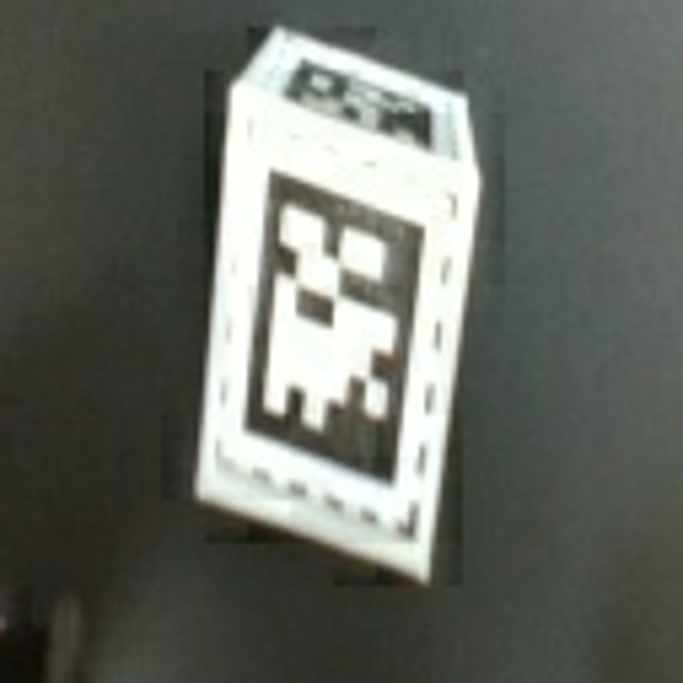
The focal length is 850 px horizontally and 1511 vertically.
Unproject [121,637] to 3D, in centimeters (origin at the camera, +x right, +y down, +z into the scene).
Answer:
(-3.8, 2.8, 15.1)

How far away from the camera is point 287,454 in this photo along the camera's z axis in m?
0.110

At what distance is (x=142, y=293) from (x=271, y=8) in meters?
0.034

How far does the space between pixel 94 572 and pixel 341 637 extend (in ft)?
0.140

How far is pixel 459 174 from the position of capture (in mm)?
102

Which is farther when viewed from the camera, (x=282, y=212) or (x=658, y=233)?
(x=658, y=233)

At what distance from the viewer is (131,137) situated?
135 millimetres

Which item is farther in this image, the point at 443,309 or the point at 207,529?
the point at 207,529

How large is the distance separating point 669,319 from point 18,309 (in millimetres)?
105

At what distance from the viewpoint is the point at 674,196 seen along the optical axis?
12.9cm

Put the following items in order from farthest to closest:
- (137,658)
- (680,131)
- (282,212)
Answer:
(137,658) > (680,131) > (282,212)

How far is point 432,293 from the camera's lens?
0.105 meters

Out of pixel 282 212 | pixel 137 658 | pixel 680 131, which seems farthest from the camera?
pixel 137 658

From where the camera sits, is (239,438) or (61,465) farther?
(61,465)

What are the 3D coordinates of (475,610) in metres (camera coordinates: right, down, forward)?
(0.023, 0.025, 0.145)

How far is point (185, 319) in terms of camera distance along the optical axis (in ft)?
0.459

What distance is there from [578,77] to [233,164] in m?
0.056

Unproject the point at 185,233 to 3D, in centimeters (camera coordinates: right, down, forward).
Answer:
(-2.5, -1.0, 13.7)

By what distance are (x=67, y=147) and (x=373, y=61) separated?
4.9cm

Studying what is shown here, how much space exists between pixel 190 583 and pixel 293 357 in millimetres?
50

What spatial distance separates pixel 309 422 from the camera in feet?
0.358

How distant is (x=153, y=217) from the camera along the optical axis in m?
0.137

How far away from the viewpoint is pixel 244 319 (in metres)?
0.107
